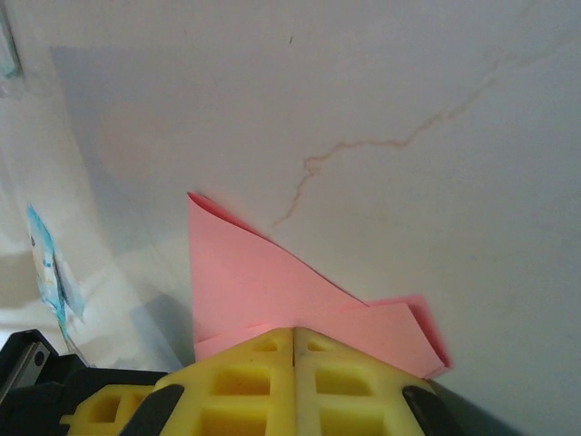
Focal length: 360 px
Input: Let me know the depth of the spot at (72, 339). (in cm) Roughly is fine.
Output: Roughly 59 cm
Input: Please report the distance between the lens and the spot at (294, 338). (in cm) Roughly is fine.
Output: Roughly 8 cm
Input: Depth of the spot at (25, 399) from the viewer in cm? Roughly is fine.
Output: Roughly 13 cm
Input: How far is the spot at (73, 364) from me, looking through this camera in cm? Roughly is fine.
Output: Roughly 17 cm
